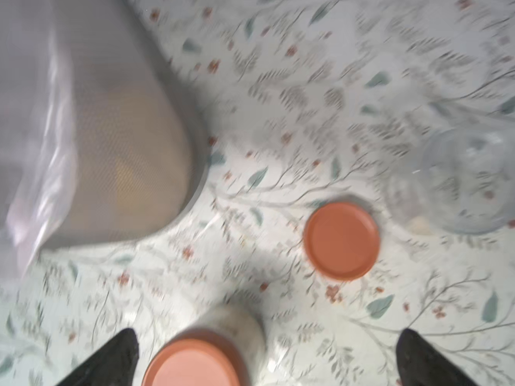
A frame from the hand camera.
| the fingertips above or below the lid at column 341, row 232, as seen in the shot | below |
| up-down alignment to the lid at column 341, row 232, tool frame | down by 0.073 m |
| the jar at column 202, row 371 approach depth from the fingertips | 0.054 m |
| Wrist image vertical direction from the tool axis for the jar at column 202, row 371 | down |
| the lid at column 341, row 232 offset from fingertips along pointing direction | 0.179 m |
